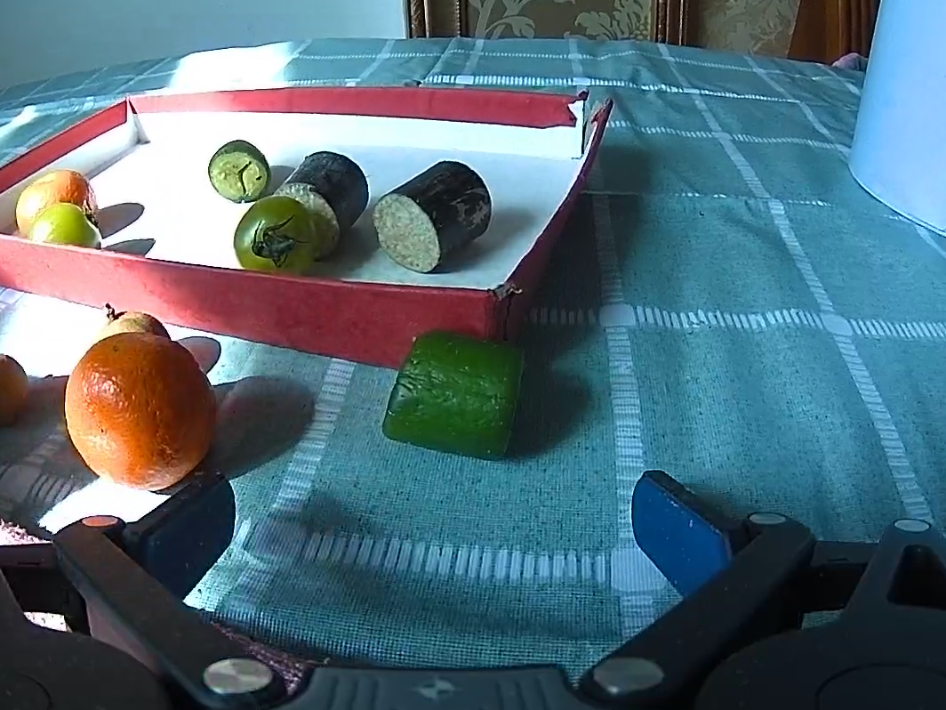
Query: After the wrist spins the camera 360 degrees about its viewing axis, where does the dark green tomato at (x=275, y=235) appear, left or right?
Result: left
Query: Should a gripper that must stay clear of the green cucumber chunk avoid moving right from the dark green tomato at (x=275, y=235), as seen by the camera?
Result: yes
